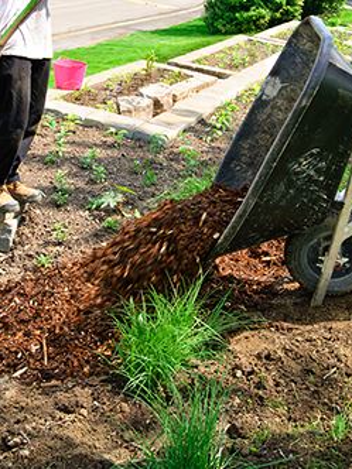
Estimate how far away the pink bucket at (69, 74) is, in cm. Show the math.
Endpoints: (53, 72), (86, 72)
True size: about 28.6 cm
Size in the image = 86 - 53 = 33 px
Focal length: about 760 px
Depth = focal length * true size / size in the image = 760 * 28.6 / 33 = 658.7 cm
